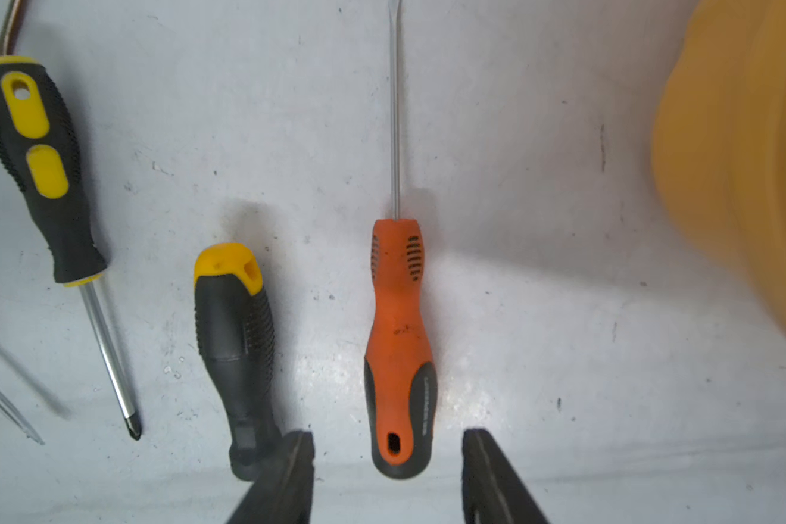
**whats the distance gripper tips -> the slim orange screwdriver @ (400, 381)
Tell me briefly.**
Right now, the slim orange screwdriver @ (400, 381) is 0.037 m from the gripper tips.

